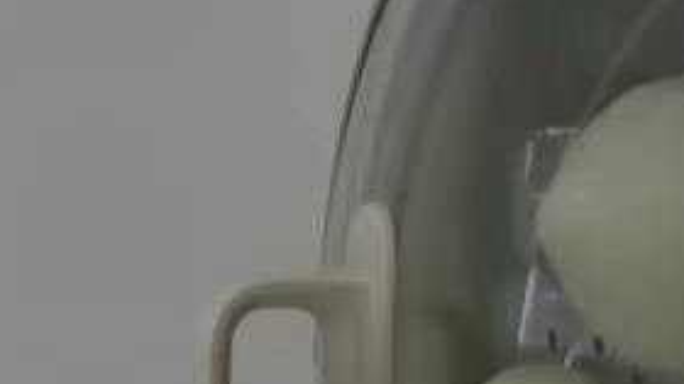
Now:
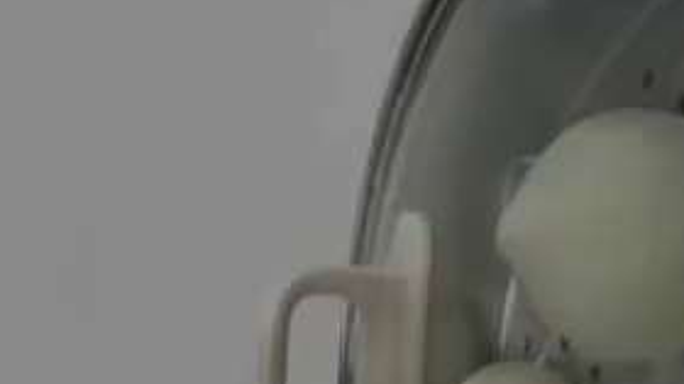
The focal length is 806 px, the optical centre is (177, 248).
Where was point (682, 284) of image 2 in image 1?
out of view
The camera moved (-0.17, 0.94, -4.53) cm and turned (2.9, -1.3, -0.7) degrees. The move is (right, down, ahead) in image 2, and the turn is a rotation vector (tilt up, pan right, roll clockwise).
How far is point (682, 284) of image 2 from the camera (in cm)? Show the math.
In image 1: out of view, so can't triangulate
Depth ≈ 22.9 cm
